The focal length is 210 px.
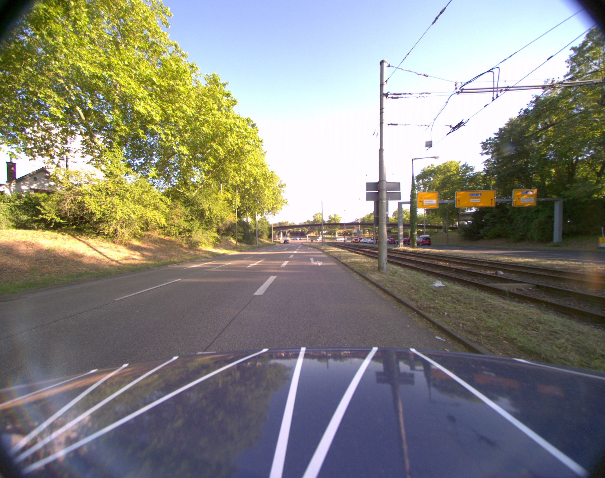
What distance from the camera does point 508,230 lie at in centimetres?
3310

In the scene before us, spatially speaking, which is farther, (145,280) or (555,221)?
(555,221)

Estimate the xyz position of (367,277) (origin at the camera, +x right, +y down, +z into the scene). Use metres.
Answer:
(2.38, 1.35, 7.97)

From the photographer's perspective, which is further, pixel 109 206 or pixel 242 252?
pixel 242 252

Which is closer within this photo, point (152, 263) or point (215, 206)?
point (152, 263)

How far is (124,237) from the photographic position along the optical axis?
16.3 m

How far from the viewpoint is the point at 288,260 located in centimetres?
1659

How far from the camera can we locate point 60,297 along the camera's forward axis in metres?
6.91

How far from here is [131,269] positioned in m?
12.3

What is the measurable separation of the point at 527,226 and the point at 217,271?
42.3 metres

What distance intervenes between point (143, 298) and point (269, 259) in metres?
11.5

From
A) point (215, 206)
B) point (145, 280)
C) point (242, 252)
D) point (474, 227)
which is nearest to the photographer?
point (145, 280)

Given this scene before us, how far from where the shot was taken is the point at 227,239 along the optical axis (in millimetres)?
37364

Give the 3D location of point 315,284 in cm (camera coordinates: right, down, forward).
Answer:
(42, 154, 764)

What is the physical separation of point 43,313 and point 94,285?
400cm

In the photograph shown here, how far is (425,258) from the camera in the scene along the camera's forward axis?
49.1 ft

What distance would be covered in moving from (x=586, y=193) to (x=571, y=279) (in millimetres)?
26026

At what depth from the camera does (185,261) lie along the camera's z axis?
1638 centimetres

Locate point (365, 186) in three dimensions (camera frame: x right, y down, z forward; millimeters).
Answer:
(2405, -2128, 8291)

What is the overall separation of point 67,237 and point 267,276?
47.9 feet

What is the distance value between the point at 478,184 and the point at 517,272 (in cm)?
3755

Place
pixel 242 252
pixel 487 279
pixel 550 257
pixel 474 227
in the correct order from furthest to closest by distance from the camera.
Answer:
pixel 474 227
pixel 242 252
pixel 550 257
pixel 487 279

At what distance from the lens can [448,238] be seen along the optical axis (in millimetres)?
44466
